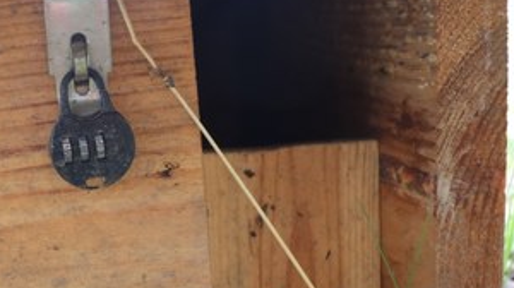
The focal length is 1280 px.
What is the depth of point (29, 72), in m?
0.61
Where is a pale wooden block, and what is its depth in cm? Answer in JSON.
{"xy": [307, 225], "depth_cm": 70.8}
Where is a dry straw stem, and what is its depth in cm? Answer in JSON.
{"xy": [220, 151], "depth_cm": 65.3}
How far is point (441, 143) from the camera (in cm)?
63.6
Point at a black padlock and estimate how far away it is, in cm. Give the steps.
Position in the image: (91, 139)
Edge pixels: (88, 69), (98, 187)
Size in the image = sqrt((98 - 88)**2 + (187 - 69)**2) = 118 px
Actual size ~ 5.7 cm
Depth = focal length * actual size / size in the image = 1280 * 5.7 / 118 = 61.8 cm
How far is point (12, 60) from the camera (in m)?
0.61
